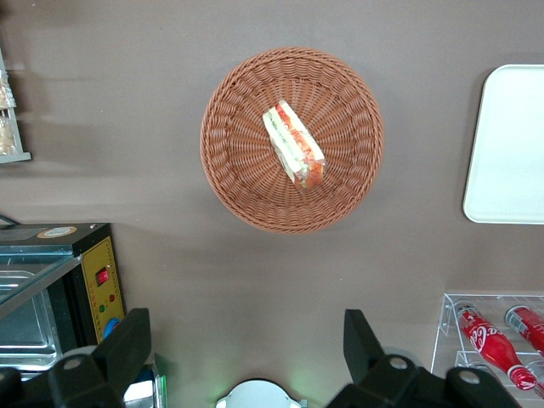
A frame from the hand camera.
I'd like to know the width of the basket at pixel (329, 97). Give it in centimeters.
~29.0 centimetres
